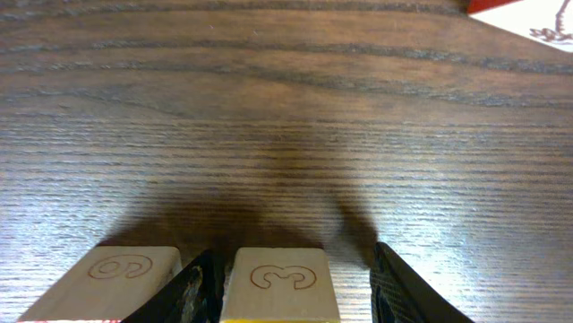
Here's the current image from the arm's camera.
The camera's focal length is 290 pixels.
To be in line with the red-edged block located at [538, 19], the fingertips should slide 6 centimetres right.
